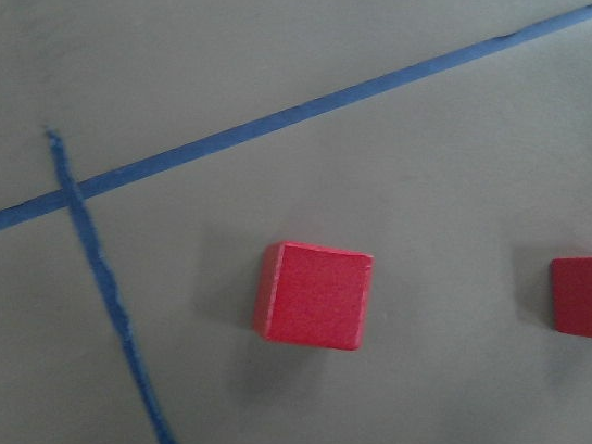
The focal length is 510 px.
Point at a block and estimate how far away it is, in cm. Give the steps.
Pixel: (312, 296)
Opposite edges: (305, 344), (319, 245)
Size in pixels = √((319 - 305)² + (344 - 245)²) = 100 px
Actual size ≈ 5.0 cm
Depth = focal length · actual size / size in pixels = 510 · 5.0 / 100 = 25.5 cm
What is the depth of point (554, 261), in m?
0.344
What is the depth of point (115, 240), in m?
0.280
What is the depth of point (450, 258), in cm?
32.8
